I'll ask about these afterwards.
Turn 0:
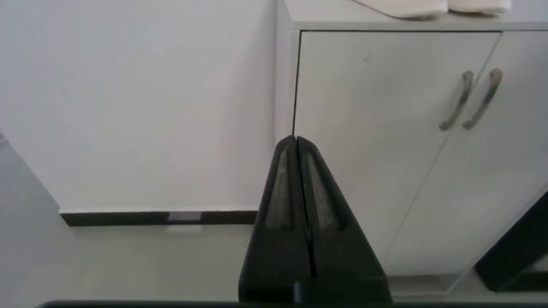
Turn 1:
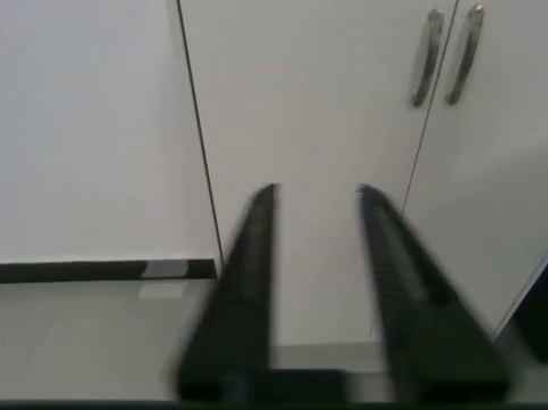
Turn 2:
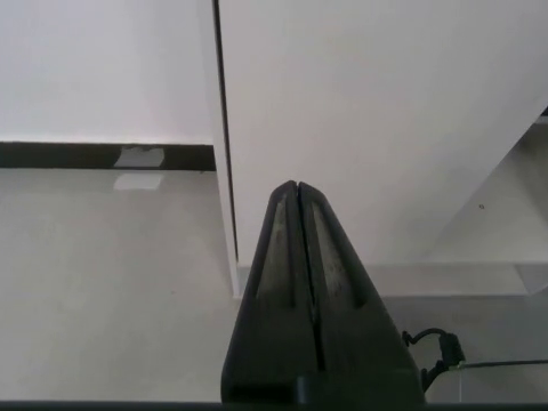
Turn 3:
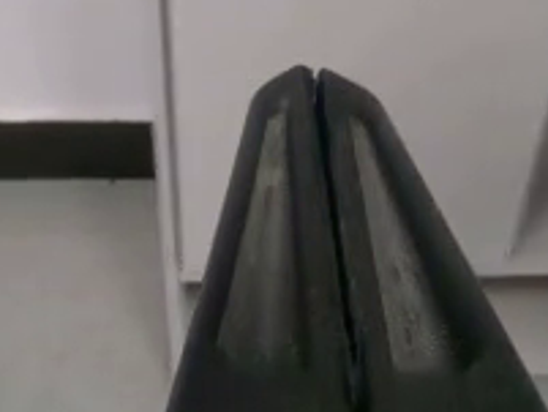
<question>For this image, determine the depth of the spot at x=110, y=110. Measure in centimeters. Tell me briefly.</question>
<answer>Approximately 63.1 cm.</answer>
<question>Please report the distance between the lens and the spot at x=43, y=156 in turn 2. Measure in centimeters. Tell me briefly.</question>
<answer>I'd say 49.3 cm.</answer>
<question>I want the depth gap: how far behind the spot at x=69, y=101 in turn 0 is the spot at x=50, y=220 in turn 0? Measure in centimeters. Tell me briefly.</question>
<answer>It's 8.8 cm farther away.</answer>
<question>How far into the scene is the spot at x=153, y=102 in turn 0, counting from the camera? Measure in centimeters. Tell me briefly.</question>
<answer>The camera is 49.9 cm from the spot at x=153, y=102 in turn 0.</answer>
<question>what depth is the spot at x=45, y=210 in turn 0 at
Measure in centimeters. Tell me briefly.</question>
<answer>Roughly 59.7 cm.</answer>
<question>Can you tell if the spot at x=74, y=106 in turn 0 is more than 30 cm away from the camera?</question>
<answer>Yes</answer>
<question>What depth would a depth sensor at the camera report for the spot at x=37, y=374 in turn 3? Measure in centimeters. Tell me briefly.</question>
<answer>Its depth is about 53.7 cm.</answer>
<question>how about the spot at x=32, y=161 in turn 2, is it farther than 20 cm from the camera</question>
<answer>Yes</answer>
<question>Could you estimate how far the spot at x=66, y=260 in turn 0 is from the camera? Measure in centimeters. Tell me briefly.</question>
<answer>Looks like 51.1 cm.</answer>
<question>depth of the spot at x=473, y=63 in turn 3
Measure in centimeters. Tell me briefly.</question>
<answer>Roughly 39.9 cm from the viewpoint.</answer>
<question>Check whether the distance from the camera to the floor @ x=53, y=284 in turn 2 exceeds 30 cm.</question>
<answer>Yes</answer>
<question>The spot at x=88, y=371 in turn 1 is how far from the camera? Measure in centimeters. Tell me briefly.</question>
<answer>About 46.4 cm.</answer>
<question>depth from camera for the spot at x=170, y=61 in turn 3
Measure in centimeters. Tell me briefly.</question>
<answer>Depth: 38.7 cm.</answer>
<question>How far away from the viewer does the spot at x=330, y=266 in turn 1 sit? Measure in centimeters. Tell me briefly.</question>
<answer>The spot at x=330, y=266 in turn 1 sits about 42.9 cm away.</answer>
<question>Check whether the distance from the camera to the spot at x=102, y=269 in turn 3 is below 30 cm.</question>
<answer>No</answer>
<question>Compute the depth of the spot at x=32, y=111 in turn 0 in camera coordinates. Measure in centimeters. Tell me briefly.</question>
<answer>Roughly 50.2 cm.</answer>
